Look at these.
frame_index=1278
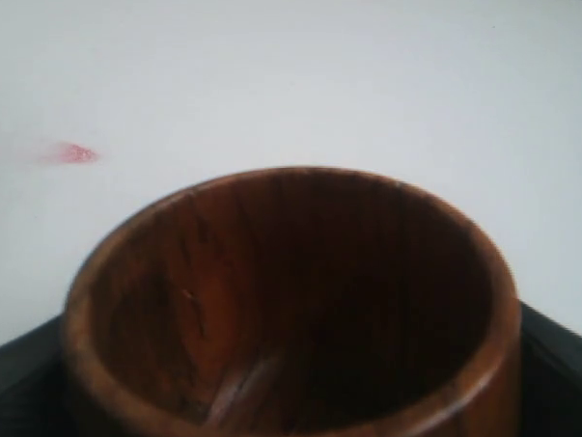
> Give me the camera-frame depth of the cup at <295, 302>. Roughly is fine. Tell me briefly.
Depth: 12 centimetres.
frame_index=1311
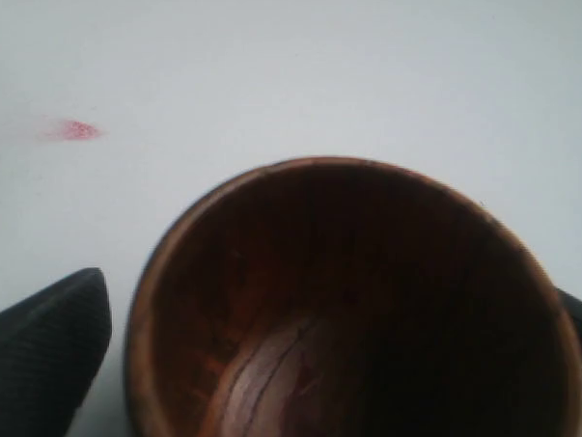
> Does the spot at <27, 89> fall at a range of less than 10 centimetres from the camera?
no
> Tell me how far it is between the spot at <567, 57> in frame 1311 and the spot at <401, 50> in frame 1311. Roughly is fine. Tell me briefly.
About 11 centimetres apart.
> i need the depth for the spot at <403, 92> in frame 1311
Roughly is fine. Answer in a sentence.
I'd estimate 25 centimetres.
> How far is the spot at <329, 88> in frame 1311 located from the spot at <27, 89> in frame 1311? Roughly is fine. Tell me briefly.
14 centimetres
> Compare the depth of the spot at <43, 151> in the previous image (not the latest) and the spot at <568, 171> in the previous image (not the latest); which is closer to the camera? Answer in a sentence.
The spot at <43, 151> in the previous image (not the latest) is the nearer one.
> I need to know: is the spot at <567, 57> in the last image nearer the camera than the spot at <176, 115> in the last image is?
no
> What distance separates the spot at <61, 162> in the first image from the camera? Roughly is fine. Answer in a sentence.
The depth is 20 centimetres.
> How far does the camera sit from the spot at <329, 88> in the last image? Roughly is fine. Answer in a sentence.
It's roughly 24 centimetres from the lens.
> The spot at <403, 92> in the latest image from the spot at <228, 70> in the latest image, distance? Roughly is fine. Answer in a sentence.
My estimate is 9 centimetres.
